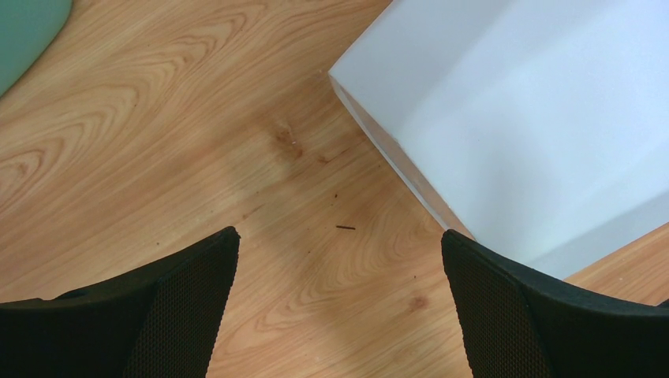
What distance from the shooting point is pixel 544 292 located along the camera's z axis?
79 mm

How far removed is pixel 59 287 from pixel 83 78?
163 mm

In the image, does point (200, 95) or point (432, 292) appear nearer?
point (200, 95)

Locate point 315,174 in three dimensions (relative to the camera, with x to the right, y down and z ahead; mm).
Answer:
(-20, -14, 269)

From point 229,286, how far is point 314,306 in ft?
0.488

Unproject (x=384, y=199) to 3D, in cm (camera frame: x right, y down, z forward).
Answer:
(3.5, 0.6, 27.4)

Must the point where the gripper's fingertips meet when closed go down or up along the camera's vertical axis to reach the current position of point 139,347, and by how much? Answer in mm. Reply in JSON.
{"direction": "down", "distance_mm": 17}

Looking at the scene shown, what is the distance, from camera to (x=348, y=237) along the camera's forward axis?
274 millimetres

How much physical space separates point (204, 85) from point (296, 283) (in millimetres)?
170

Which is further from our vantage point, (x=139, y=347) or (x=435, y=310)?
(x=435, y=310)

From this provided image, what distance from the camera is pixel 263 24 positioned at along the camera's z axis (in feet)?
0.853

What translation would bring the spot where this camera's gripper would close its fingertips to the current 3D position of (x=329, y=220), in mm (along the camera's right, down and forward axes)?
(-8, 4, 123)

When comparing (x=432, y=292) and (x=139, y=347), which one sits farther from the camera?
(x=432, y=292)

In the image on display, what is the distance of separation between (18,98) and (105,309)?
285 millimetres

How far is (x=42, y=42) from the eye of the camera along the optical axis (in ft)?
0.790

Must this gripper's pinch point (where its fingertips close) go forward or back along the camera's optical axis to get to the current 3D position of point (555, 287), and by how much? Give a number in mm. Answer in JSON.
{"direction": "back", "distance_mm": 63}

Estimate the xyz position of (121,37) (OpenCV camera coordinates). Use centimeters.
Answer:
(-16.6, -11.7, 25.4)

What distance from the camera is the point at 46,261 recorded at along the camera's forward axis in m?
0.261

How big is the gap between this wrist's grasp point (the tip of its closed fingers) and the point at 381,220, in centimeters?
13.0

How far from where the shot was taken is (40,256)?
26.0cm

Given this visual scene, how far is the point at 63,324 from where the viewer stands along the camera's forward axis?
0.185ft

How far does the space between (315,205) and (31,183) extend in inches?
8.52

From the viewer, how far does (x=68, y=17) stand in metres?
0.249

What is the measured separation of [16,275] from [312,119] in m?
0.259

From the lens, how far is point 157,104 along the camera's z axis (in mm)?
259
